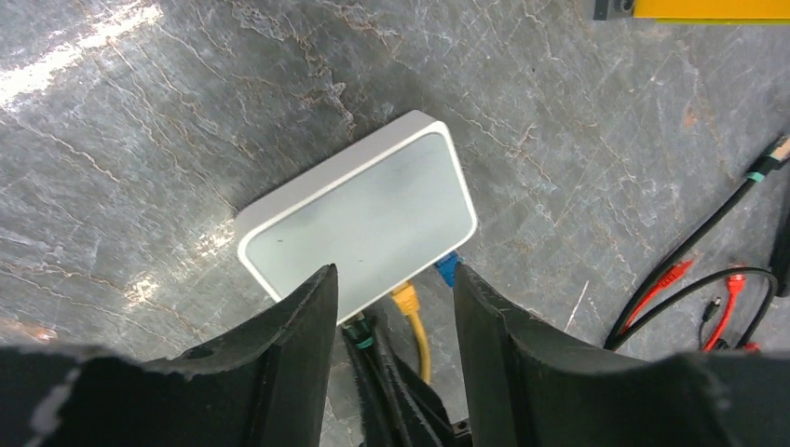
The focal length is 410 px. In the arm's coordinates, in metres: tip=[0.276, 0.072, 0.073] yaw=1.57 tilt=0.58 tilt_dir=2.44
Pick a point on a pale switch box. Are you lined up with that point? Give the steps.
Pale switch box: at (363, 220)
Going straight down, the gripper lands at: (364, 234)
Error right in the image: about 0.000 m
Error up in the image: about 0.007 m
Image right, in the arm's axes = (cos(yaw), sin(yaw)) = (cos(1.57), sin(1.57)) = (0.001, 1.000)
Image up, in the arm's axes = (-sin(yaw), cos(yaw)) = (-1.000, 0.001)
Move = error right * image right + error up * image up = 0.000 * (0.001, 1.000) + 0.007 * (-1.000, 0.001) = (-0.007, 0.000) m
Goal = tip + move = (0.276, 0.072) + (-0.007, 0.000) = (0.269, 0.072) m
Length of the move = sqrt((-0.007)^2 + 0.000^2) = 0.007 m
Lined up (within 0.02 m)? 0.007 < 0.02, so yes
